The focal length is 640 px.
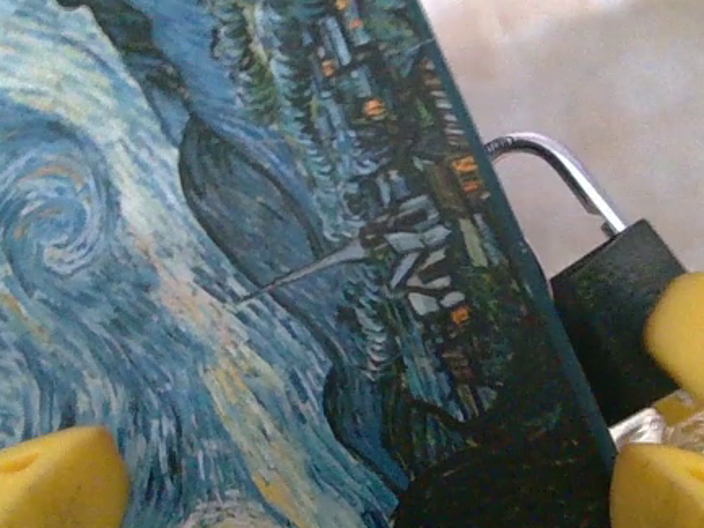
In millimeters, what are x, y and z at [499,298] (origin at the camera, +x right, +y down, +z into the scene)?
(24, 5, 102)

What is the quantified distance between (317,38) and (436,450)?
0.227 feet

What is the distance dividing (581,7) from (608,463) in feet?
0.455

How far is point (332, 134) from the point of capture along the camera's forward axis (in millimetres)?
100

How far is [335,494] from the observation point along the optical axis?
0.297 ft

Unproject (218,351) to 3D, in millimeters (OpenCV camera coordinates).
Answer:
(-19, 12, 92)

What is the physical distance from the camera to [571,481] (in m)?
0.098

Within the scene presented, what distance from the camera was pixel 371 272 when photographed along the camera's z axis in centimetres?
9.6

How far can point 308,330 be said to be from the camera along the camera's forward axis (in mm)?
92

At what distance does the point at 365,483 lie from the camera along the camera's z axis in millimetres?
91

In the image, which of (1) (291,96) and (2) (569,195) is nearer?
(1) (291,96)

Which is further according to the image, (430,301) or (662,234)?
(662,234)

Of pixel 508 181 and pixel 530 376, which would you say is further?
pixel 508 181

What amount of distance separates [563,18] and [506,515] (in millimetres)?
144

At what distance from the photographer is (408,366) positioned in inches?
3.91

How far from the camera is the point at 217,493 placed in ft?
0.294

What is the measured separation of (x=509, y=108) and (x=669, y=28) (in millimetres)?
56

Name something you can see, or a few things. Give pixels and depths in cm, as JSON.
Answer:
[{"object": "padlock", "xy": [610, 307], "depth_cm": 11.4}]
